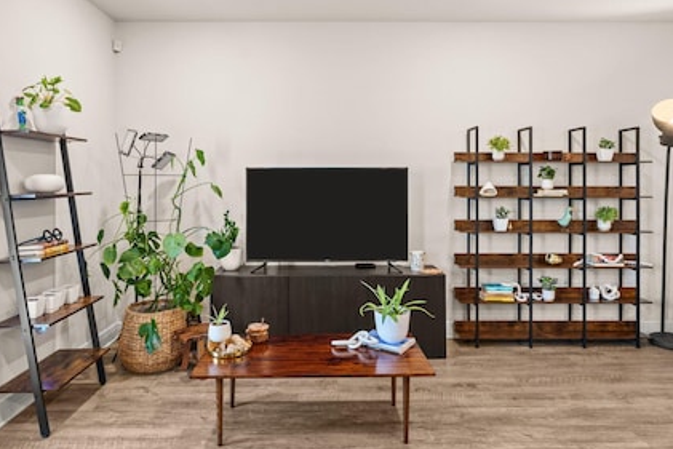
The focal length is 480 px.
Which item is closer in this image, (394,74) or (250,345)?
(250,345)

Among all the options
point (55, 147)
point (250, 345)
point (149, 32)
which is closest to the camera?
point (250, 345)

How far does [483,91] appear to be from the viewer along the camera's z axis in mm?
4089

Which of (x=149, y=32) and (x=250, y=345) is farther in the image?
(x=149, y=32)

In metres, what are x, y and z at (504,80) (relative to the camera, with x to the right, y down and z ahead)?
(1.45, -1.26, 4.08)

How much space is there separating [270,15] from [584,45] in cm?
270

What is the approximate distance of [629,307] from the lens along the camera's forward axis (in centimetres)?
424

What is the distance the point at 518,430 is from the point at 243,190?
2.68 meters

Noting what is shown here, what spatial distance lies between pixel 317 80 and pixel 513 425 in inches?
115

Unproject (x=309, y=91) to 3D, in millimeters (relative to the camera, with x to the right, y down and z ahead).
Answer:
(-239, -1162, 4063)

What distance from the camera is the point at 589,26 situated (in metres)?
4.03

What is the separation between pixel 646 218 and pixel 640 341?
3.41 feet

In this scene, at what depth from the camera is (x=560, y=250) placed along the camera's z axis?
4.19m

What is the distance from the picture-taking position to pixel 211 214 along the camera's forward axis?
4124mm

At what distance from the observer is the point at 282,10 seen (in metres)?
3.72

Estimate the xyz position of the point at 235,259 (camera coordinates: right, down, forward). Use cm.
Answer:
(-82, 27, 390)

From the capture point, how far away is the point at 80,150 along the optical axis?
11.5 feet

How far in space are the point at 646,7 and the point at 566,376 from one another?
288cm

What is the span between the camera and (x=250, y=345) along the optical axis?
261 cm

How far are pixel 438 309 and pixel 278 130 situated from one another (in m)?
1.98

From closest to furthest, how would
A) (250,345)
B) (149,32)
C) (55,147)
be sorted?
(250,345), (55,147), (149,32)

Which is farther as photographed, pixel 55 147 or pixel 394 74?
pixel 394 74

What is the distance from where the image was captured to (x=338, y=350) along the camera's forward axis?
8.72ft
